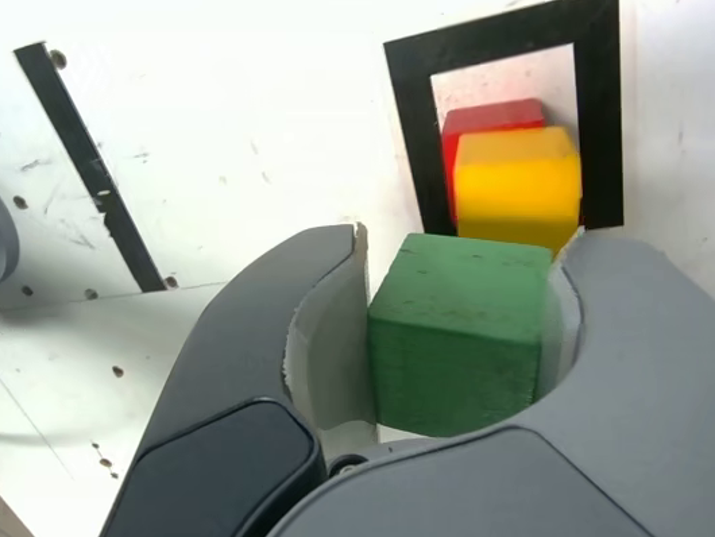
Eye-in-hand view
Input: Give me the depth of the yellow cube at x=520, y=186. In centimetres, please. Digits only.
Output: 17.8
Input: Which is nearer in depth, the surface at x=348, y=151 or the red cube at x=487, y=118?
Output: red cube at x=487, y=118
Input: quick q: the surface at x=466, y=123 farther from cam than the surface at x=134, y=273? Answer yes or no.
Output: No.
Input: How big is the depth gap between the surface at x=30, y=324 and the surface at x=513, y=138? In centimetres, please. Digits only.
Output: 18.6
Input: which one closer to camera, the surface at x=343, y=170 or the surface at x=60, y=221?
Output: surface at x=343, y=170
Input: Roughly how far is the yellow cube at x=520, y=186 from the surface at x=60, y=221 in the actual scene? In centimetres, please. Digits only.
Output: 28.2
